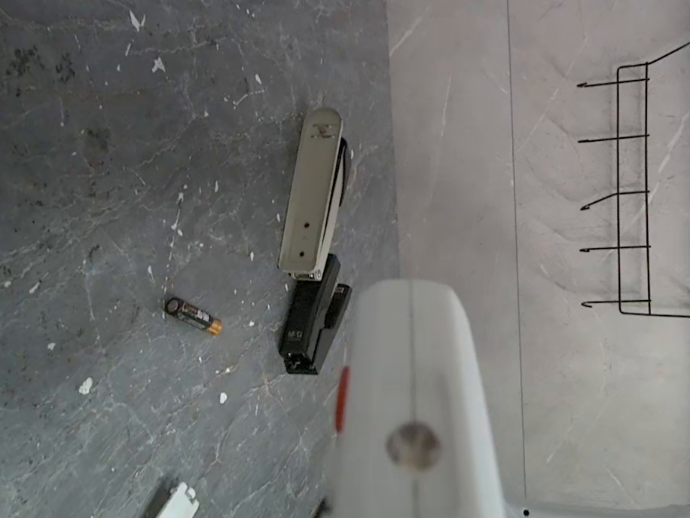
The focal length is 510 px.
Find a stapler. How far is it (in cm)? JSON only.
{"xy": [322, 167], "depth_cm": 45.8}
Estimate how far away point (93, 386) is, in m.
0.247
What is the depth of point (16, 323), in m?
0.212
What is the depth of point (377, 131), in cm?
70.5
